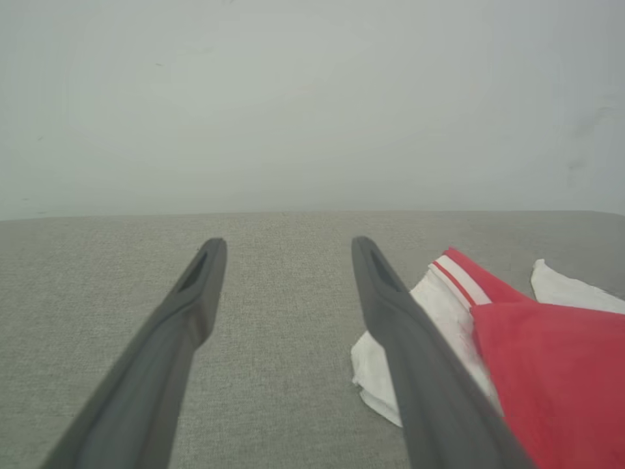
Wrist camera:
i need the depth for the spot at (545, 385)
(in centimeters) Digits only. 20.1
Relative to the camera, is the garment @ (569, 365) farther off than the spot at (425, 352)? yep
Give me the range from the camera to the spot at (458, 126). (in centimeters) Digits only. 60.5
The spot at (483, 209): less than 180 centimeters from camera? yep
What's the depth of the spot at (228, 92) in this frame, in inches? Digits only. 19.7
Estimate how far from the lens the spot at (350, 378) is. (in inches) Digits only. 8.5
